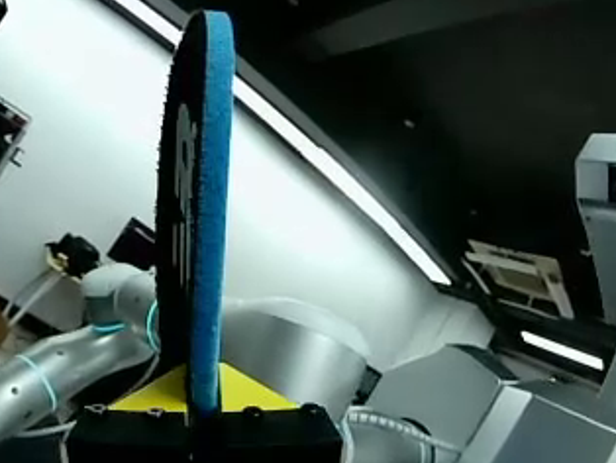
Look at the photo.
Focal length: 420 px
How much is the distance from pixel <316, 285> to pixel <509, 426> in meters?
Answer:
about 3.71 m
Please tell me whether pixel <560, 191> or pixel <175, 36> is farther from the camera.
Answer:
pixel <560, 191>
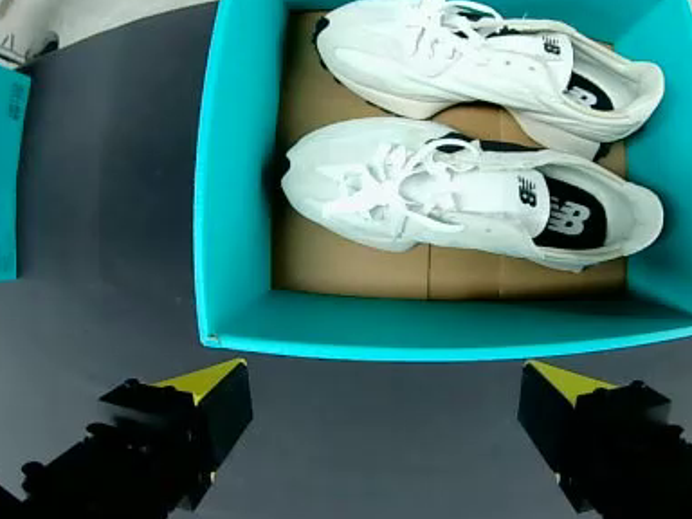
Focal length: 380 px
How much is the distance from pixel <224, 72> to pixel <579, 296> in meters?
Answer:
about 0.36 m
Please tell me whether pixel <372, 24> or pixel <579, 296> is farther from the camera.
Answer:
pixel <579, 296>
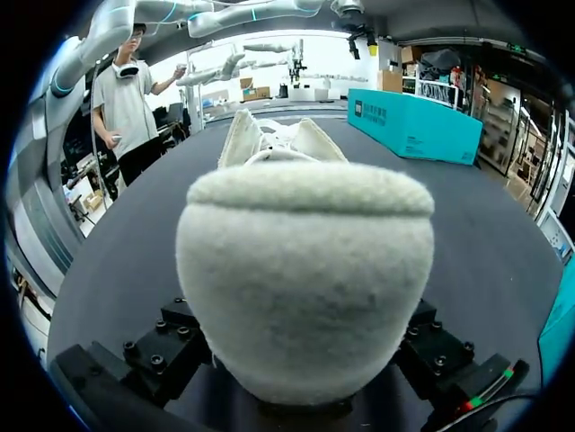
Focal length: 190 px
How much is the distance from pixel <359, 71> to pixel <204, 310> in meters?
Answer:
about 5.17 m
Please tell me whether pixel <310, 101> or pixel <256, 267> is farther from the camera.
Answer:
pixel <310, 101>
